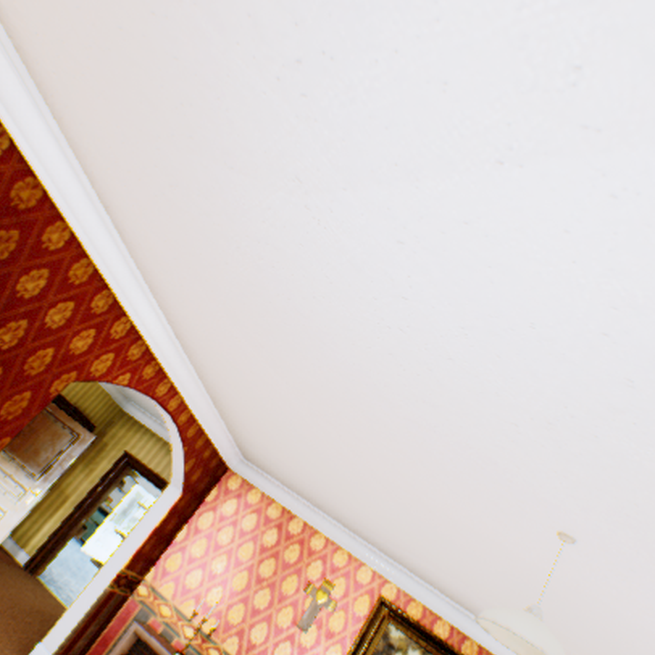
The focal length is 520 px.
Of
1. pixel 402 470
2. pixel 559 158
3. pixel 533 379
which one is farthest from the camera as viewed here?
pixel 402 470

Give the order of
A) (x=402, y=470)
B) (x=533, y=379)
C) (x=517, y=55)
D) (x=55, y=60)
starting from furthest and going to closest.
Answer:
(x=402, y=470)
(x=55, y=60)
(x=533, y=379)
(x=517, y=55)

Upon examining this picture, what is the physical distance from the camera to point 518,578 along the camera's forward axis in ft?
13.4

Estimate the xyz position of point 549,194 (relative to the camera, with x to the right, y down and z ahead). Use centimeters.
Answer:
(61, -36, 145)

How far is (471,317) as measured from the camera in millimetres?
2028

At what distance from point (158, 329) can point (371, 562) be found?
414 centimetres

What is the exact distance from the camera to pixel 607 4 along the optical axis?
1059 mm

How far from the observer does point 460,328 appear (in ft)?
6.96

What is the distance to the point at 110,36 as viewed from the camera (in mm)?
2027

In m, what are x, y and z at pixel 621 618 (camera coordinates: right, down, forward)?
(1.94, 1.93, 3.45)

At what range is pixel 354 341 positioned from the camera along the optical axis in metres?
2.74

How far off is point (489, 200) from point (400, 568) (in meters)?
5.93

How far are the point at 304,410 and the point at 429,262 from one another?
2.42m

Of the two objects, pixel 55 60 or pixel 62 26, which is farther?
pixel 55 60

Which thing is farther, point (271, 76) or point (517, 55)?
point (271, 76)

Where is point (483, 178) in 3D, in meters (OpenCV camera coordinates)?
(0.45, -0.43, 1.53)

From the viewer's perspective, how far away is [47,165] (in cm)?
301

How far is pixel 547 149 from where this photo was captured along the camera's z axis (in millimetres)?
1353

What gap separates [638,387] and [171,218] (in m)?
2.39

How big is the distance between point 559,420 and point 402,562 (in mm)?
4726

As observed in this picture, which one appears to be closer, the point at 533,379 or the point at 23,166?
the point at 533,379

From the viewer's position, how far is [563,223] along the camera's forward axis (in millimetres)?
1487

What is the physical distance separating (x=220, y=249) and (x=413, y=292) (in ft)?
4.03
